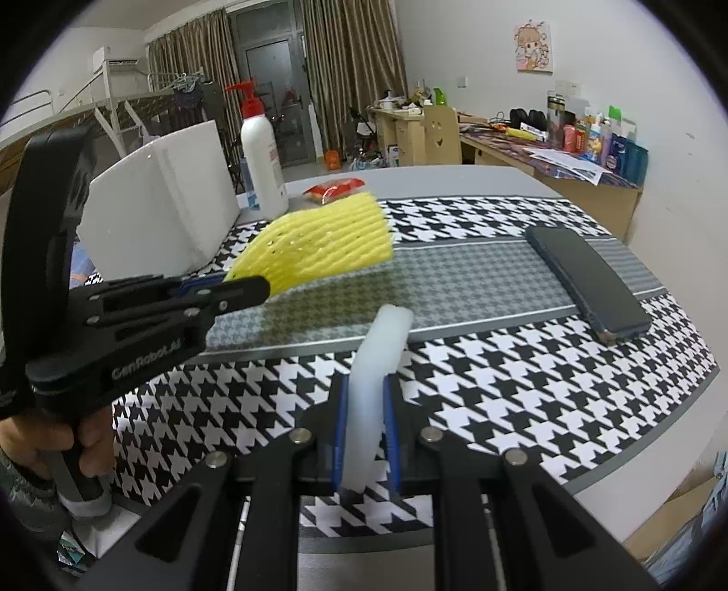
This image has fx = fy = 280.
Operator: What's the distance to pixel 576,394 from the camera position? (Unit: centimeters) Answer in JSON.
Robot: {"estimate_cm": 13.3}
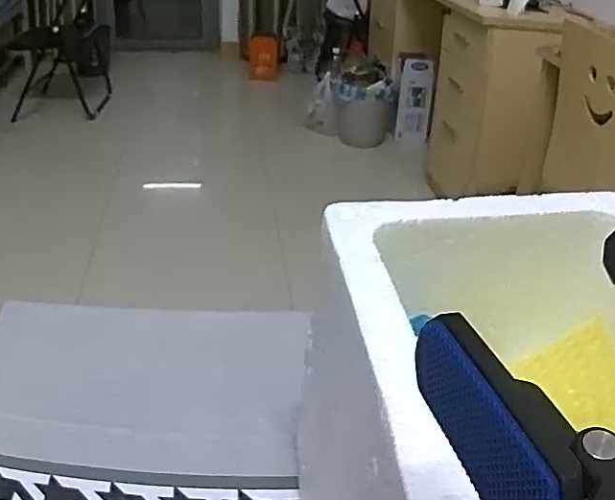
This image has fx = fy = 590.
Operator: What's the distance to pixel 328,188 from the camera position? (Unit: centimeters) Answer in JSON.
Robot: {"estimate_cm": 219.9}
